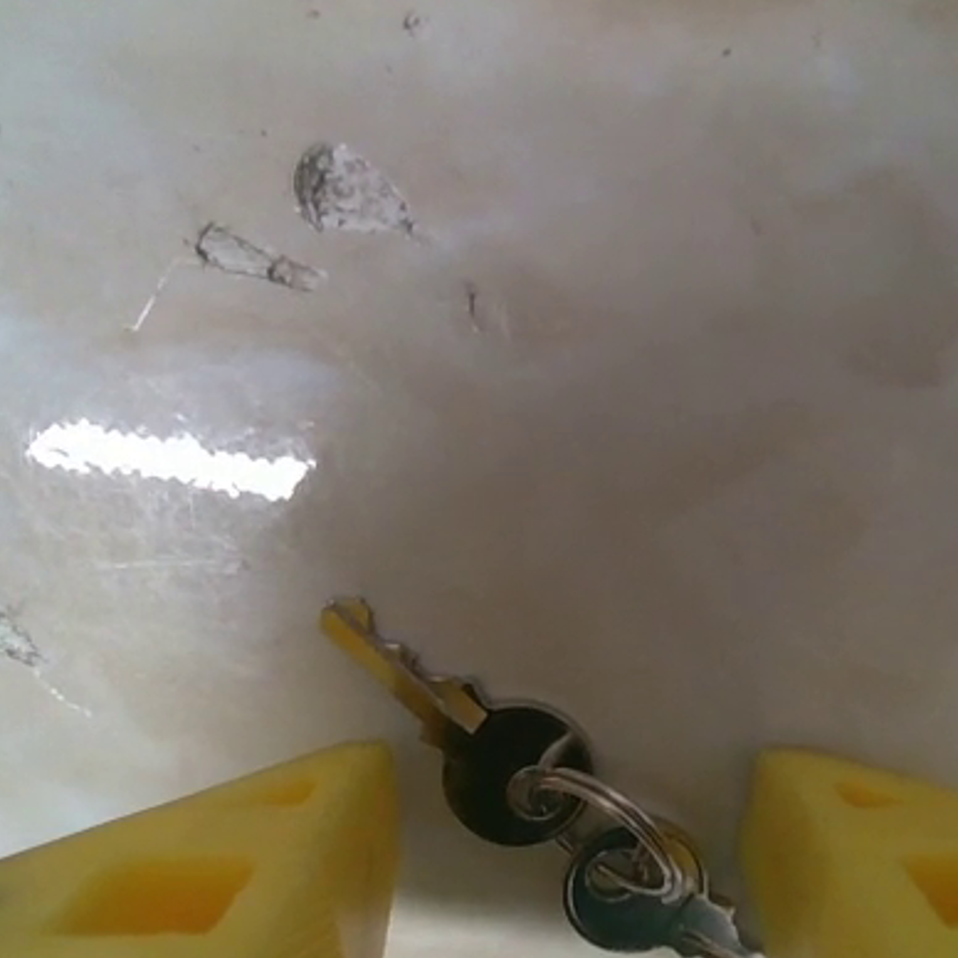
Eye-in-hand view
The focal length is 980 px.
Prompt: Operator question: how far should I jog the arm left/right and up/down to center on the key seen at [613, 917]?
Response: Roughly 3 mm to the right and 11 mm down.

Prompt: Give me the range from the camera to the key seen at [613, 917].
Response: 93 mm or so.

